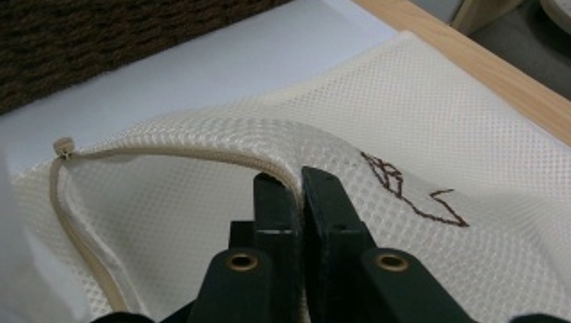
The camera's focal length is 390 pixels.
estimated depth of the point at <181, 204> = 21.9 cm
depth to the point at <104, 197> = 21.1 cm
range to the point at <225, 289> = 6.2 cm
estimated depth of the point at <313, 68> = 31.8 cm
